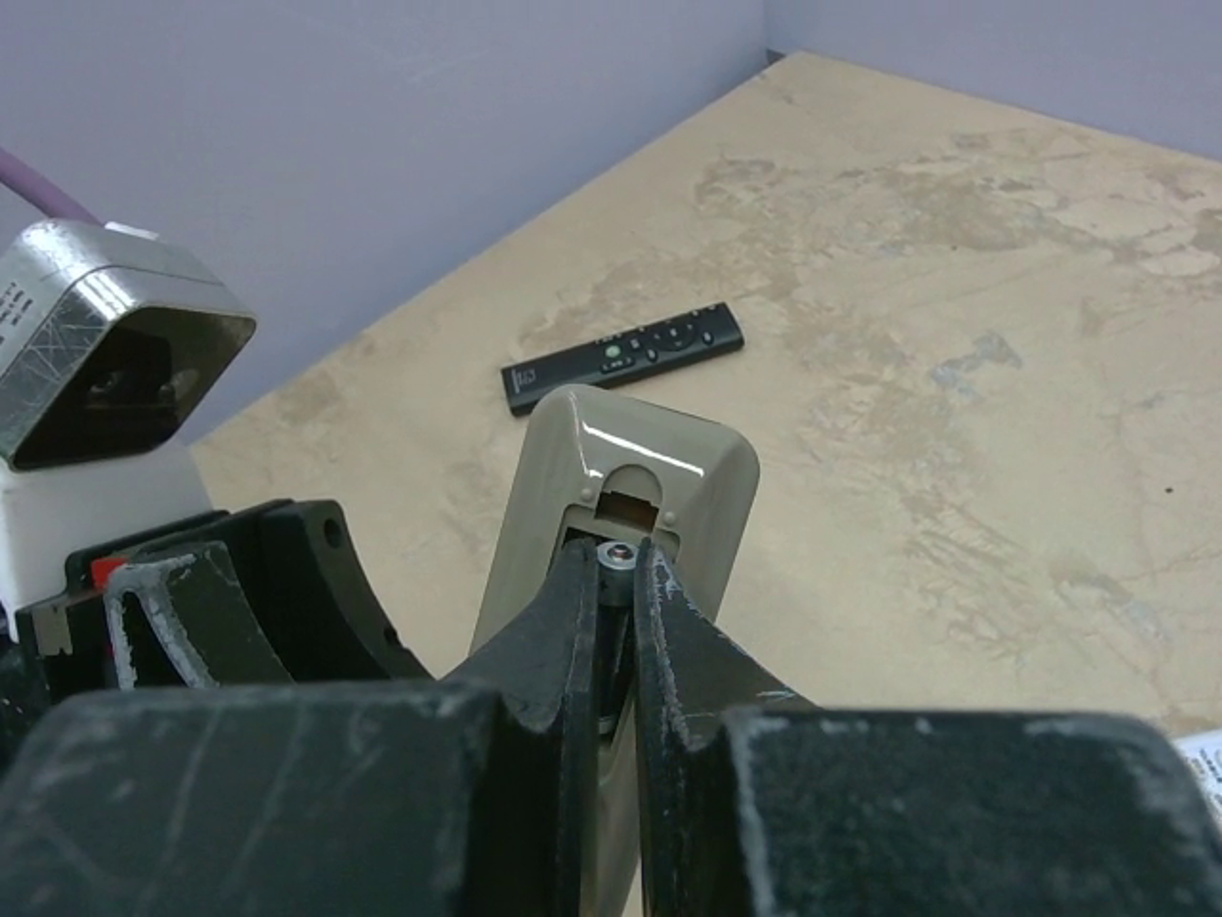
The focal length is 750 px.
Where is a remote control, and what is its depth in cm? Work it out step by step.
Position in the image: (707, 333)
Opposite edges: (507, 393), (735, 323)
Size in pixels = √((735 − 507)² + (393 − 323)²) = 239 px
Actual size ≈ 14.8 cm
Depth = focal length × actual size ÷ size in pixels = 750 × 14.8 ÷ 239 = 46.4 cm
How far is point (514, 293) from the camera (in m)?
0.547
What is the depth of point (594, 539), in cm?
14.7
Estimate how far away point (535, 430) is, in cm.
15.1
